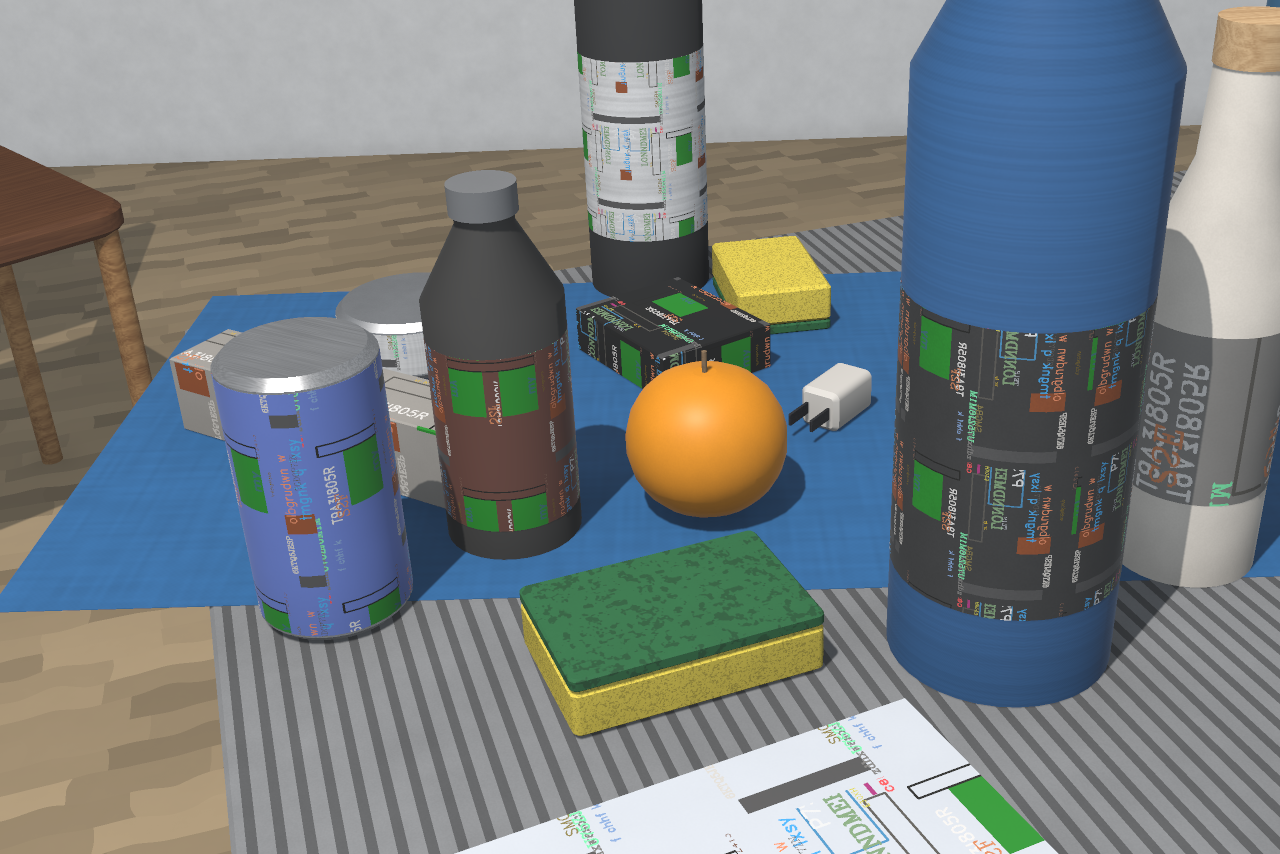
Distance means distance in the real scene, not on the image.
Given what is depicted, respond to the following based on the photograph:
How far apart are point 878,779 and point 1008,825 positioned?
0.151ft

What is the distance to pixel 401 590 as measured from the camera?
61.3 centimetres

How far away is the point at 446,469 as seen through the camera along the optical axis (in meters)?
0.646

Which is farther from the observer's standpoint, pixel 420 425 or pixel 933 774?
pixel 420 425

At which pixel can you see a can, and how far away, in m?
[315, 475], 0.564 m

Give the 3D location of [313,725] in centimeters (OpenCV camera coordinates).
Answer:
(-12.6, 11.5, 55.6)

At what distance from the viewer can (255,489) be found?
1.873ft

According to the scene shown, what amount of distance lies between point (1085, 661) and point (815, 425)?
220mm

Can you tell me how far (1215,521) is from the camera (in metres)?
0.593

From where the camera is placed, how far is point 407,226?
2828 millimetres

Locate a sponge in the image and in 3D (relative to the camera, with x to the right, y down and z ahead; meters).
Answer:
(669, 630), at (0.011, 0.078, 0.553)

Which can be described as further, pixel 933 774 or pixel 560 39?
pixel 560 39

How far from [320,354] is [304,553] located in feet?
0.266

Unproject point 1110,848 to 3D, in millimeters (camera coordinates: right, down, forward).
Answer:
(157, 140, 481)

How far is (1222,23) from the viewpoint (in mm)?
526

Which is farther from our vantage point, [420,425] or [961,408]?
[420,425]

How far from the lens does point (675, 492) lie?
64.7cm

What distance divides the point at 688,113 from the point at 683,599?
1.270ft

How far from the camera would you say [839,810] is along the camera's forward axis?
0.486 meters
